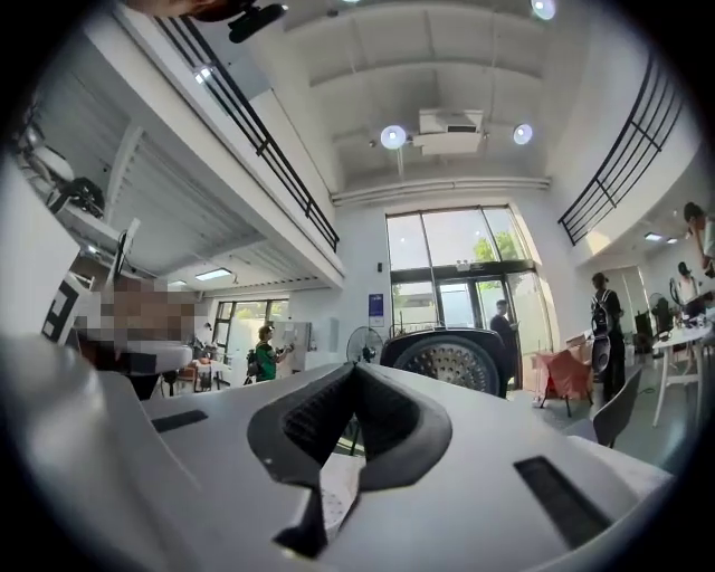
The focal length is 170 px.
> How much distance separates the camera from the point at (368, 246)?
Maybe 3.864 m.
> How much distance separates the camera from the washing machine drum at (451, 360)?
Maybe 0.296 m.
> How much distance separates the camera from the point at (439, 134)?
Maybe 2.690 m.
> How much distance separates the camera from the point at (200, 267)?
Maybe 2.899 m.
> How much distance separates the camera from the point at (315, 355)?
Maybe 2.825 m.
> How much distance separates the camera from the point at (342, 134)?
Maybe 3.383 m.
